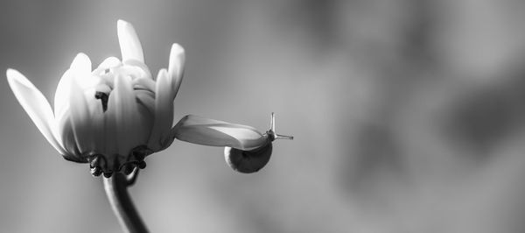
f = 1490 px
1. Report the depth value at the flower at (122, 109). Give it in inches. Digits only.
7.4
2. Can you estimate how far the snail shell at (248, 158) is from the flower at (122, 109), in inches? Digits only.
0.9
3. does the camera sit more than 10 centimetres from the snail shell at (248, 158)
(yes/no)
yes
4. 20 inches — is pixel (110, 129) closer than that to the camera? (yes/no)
yes
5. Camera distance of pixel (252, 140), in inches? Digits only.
7.8
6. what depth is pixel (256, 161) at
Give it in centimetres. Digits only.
20.2
